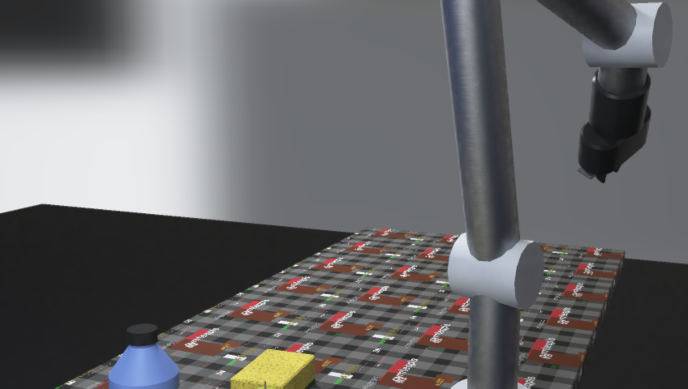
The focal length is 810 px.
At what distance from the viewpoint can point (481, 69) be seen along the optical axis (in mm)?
808

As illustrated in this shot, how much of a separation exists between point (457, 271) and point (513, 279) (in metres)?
0.07

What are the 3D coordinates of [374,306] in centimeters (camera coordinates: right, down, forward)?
(5.2, 19.1, 138.1)

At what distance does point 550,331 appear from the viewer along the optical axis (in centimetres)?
126.0

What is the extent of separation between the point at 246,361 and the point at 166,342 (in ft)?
0.48

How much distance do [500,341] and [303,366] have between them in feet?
0.84

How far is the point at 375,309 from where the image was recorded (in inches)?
53.69

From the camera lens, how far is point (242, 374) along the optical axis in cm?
99.0

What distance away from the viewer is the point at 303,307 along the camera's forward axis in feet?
4.52

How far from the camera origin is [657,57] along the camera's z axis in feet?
3.09

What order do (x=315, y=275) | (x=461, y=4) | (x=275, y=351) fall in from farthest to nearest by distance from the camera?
(x=315, y=275)
(x=275, y=351)
(x=461, y=4)

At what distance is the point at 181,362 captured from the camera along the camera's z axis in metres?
1.13

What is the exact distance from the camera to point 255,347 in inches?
46.83

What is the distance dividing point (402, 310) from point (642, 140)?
0.48 metres

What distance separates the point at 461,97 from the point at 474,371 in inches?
12.53

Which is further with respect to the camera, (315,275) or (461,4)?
(315,275)

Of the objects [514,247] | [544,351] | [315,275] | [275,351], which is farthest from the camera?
[315,275]

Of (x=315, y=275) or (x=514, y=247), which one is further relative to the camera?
(x=315, y=275)

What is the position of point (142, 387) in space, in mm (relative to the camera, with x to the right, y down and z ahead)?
(-195, 187, 785)

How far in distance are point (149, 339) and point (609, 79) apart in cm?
62.6

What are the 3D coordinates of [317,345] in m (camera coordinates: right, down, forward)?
(-0.039, 0.223, 1.196)

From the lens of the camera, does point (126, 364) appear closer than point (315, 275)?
Yes

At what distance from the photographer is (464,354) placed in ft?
3.81
